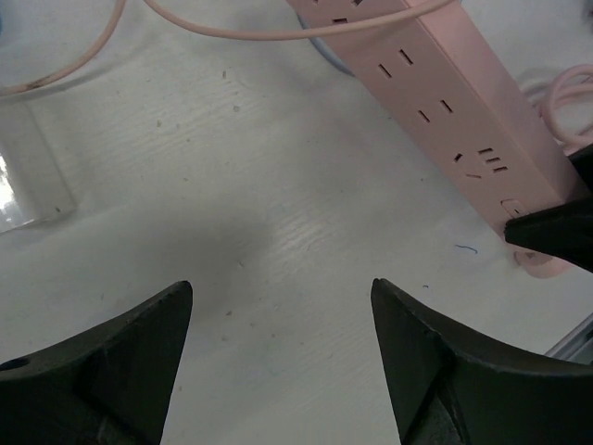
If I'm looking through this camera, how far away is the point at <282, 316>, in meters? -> Close to 0.222 m.
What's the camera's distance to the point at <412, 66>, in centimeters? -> It's about 14.9 cm away.
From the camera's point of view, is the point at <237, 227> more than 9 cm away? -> Yes
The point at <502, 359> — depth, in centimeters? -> About 6.9 cm.
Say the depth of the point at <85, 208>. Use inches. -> Roughly 7.0 in.
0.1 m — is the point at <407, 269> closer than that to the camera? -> No
